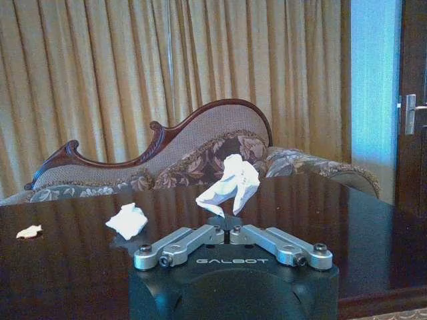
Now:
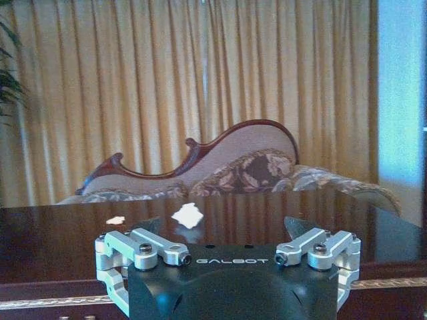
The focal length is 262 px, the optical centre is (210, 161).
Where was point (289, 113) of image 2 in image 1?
[261, 92]
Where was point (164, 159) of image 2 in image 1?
[128, 145]
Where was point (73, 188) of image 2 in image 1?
[25, 181]
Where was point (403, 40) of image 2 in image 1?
[377, 11]
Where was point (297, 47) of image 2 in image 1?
[268, 20]
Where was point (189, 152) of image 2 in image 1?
[154, 137]
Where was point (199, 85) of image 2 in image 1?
[163, 63]
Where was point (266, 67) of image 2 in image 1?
[236, 43]
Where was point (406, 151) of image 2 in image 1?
[379, 129]
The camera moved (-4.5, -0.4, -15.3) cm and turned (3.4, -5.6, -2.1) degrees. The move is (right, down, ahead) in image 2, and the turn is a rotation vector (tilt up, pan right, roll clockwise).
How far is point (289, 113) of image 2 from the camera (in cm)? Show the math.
Match in image 1: (261, 92)
Lens distortion: small
Corrected for the turn = (261, 92) rotated by (-3.4, 5.6, 2.1) degrees = (290, 109)
Shift in y = 109 - 113 = -4 px, too small to triangulate
Depth ≈ 249.0 cm
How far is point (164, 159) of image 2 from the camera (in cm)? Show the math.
Match in image 1: (128, 145)
Lens distortion: small
Corrected for the turn = (128, 145) rotated by (-3.4, 5.6, 2.1) degrees = (156, 158)
Shift in x = 156 - 164 = -8 px, too small to triangulate
Depth ≈ 251.9 cm
